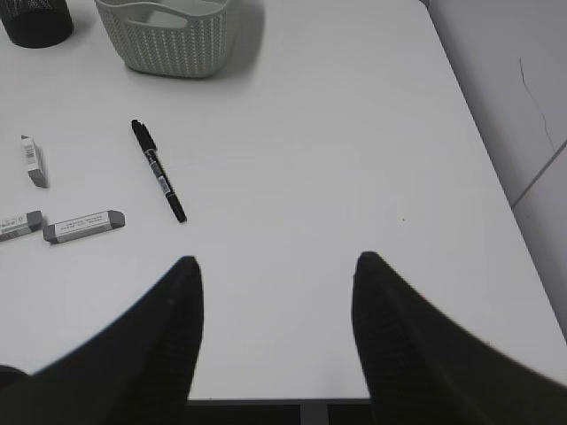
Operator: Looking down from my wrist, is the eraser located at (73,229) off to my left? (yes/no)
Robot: Yes.
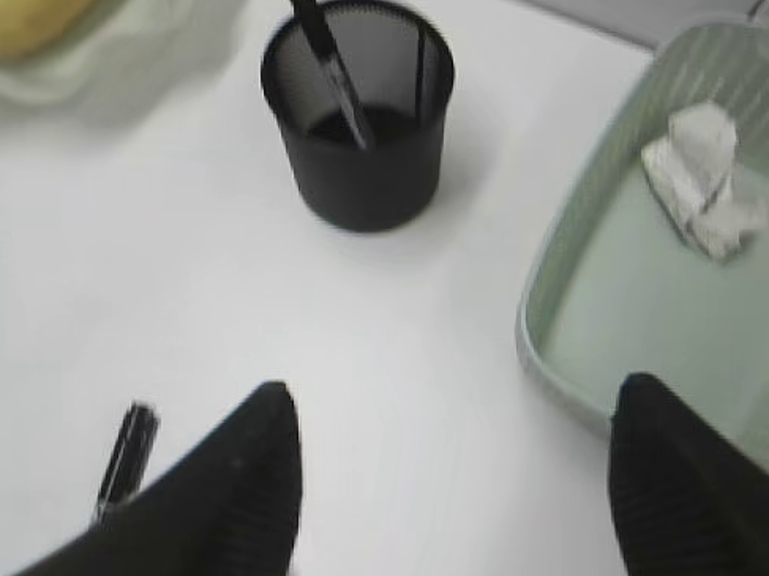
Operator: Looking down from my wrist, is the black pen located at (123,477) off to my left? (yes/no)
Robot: Yes.
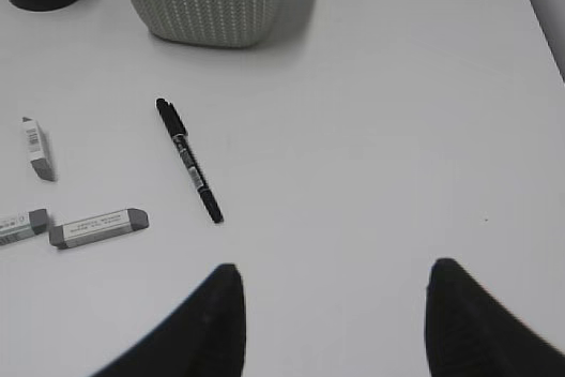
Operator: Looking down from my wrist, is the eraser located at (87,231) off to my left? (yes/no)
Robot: Yes.
